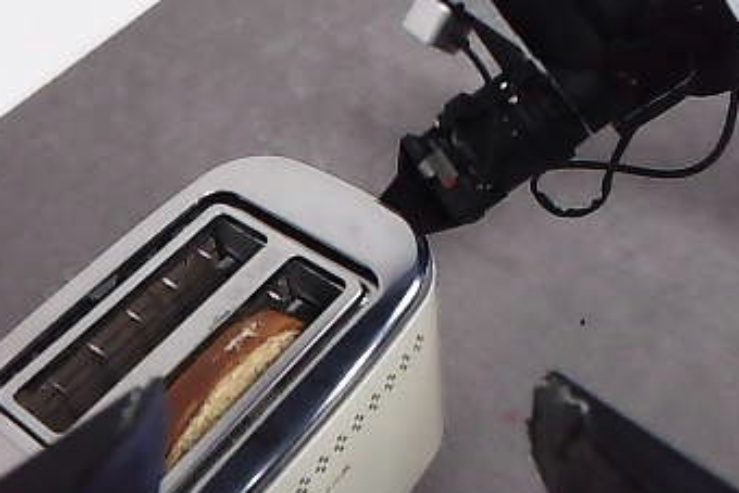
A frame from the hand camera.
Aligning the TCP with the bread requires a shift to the left.
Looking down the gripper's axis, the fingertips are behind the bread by 28.3 cm.
